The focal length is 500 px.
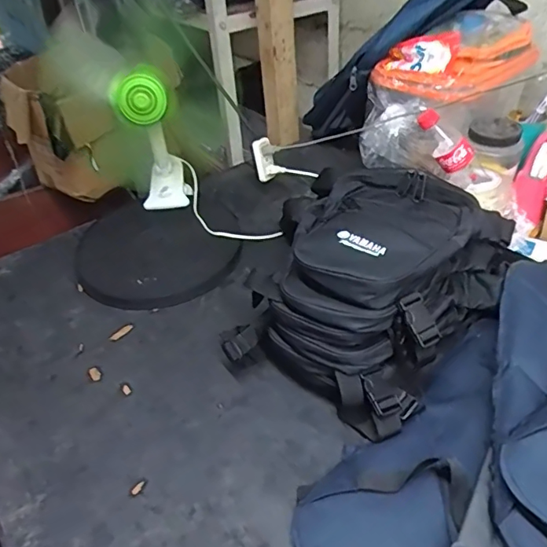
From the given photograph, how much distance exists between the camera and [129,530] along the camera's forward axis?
0.512 m

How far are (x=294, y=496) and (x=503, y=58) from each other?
31.79 inches

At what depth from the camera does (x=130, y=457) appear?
580 mm

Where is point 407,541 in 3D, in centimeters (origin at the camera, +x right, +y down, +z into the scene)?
(12.3, 24.6, 46.3)

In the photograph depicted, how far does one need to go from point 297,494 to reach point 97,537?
0.206 meters

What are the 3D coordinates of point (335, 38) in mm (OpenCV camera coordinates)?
(191, -721, 1541)

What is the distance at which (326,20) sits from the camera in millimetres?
1524

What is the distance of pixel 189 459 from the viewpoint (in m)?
0.586

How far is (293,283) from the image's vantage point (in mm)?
585

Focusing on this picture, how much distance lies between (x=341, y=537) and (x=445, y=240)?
0.346m

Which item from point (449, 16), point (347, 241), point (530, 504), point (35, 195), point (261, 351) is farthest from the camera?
point (35, 195)

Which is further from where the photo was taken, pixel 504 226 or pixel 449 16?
pixel 449 16

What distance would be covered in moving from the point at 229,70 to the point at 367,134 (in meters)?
0.585

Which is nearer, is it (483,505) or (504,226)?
(483,505)

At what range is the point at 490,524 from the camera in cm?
44.9

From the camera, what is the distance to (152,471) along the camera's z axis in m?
0.568

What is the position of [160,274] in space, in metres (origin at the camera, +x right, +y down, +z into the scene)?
(-0.183, 0.002, 0.815)

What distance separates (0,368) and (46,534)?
273 millimetres

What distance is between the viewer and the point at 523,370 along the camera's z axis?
54.8cm

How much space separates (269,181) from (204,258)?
259 millimetres

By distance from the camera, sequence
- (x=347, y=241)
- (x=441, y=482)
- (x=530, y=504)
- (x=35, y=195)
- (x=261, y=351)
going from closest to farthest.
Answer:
(x=530, y=504)
(x=441, y=482)
(x=347, y=241)
(x=261, y=351)
(x=35, y=195)

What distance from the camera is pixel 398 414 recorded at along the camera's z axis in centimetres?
56.5

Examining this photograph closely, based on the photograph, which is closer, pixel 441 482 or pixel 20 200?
pixel 441 482
